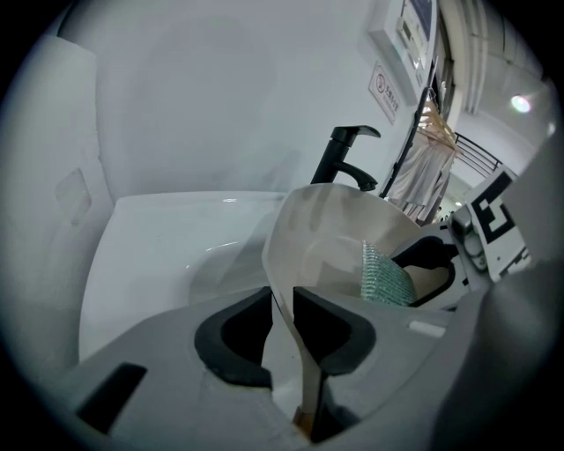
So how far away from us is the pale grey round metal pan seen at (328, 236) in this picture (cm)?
Approximately 22.9cm.

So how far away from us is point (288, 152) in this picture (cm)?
Approximately 27.2cm.

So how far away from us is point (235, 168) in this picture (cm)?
Approximately 23.8cm.

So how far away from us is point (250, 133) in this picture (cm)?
Approximately 21.2cm.

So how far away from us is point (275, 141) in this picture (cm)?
Approximately 24.3cm.

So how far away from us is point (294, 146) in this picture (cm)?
Approximately 26.9cm.

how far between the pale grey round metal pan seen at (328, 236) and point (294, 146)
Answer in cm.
Approximately 20.4cm.

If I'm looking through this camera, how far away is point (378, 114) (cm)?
Approximately 32.0cm.

